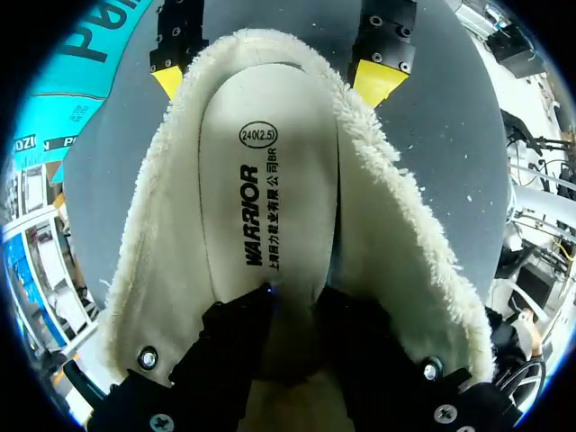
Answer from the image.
**Question:** Figure out whether the surface at [364, 225] or the surface at [218, 239] is nearer the camera.
**Answer:** The surface at [364, 225].

**Question:** Tell me the distance from the camera to the surface at [264, 172].
**Answer:** 0.079 meters.

**Question:** How far off is the off-white printed foam insole at pixel [271, 181] from whoever took this picture?
**Answer:** 0.080 meters.

**Question:** Depth-wise, the surface at [289, 76] or the surface at [426, 147]: which comes first?
**Answer:** The surface at [289, 76].

**Question:** Find the depth of the surface at [267, 151].
**Answer:** 0.076 meters.

